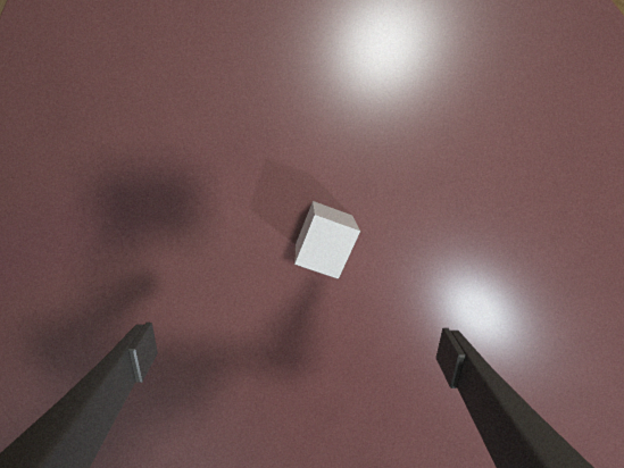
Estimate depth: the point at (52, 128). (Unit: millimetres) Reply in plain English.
In this image, the depth of the point at (52, 128) is roughly 228 mm.

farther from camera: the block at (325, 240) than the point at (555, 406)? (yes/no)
no

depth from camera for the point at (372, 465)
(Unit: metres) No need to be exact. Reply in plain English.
From where the picture was taken, the point at (372, 465) is about 0.34 m away.

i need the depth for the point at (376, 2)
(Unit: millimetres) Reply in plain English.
From the viewpoint of this photo, the point at (376, 2) is 212 mm away.

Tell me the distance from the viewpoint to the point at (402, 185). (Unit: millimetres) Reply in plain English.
The depth of the point at (402, 185) is 249 mm.

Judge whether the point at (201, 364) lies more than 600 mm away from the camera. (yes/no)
no

